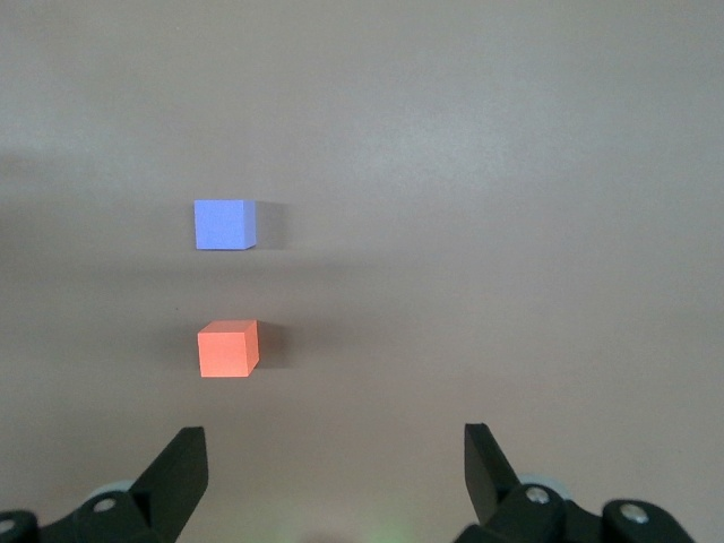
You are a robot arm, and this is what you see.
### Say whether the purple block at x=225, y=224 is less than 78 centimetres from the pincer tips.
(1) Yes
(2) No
1

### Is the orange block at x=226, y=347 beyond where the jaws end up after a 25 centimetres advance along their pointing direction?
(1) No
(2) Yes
2

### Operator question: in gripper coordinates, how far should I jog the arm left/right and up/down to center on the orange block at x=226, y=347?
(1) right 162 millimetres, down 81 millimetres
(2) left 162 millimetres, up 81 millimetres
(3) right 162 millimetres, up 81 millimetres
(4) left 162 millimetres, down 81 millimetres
4

